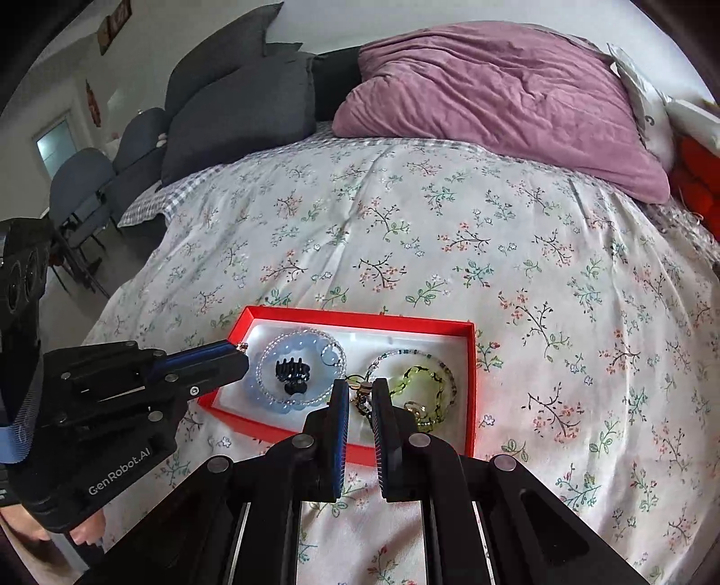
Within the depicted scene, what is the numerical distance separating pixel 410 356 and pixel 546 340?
0.134m

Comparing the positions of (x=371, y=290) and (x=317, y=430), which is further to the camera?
(x=371, y=290)

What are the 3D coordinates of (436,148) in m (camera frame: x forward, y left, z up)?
(0.403, -0.130, 0.292)

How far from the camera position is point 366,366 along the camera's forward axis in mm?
190

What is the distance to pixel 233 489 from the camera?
6.1 cm

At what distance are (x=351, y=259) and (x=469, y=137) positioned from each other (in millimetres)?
394

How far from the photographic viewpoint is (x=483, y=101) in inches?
15.60

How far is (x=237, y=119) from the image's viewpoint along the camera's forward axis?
1.982 feet

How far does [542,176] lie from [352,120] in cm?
42.1

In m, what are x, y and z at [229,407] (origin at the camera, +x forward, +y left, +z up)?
(0.174, 0.093, -0.064)

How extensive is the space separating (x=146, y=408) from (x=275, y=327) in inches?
5.30

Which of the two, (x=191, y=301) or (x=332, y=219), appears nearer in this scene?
(x=191, y=301)

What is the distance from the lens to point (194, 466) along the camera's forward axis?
0.595ft

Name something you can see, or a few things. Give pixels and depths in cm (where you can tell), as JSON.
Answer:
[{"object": "gold-linked chain", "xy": [360, 398]}, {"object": "clear bead strand", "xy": [266, 349]}, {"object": "pale blue beaded bracelet", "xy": [270, 396]}, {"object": "green beaded bracelet", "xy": [423, 383]}, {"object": "red-rimmed jewelry box", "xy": [473, 360], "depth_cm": 15.9}, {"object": "thin multicoloured bead strand", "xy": [405, 353]}]

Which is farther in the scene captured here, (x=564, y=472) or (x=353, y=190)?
(x=353, y=190)

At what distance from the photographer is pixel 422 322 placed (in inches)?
7.29

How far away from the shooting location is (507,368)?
0.202m

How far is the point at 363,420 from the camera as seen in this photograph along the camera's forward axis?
0.166 m
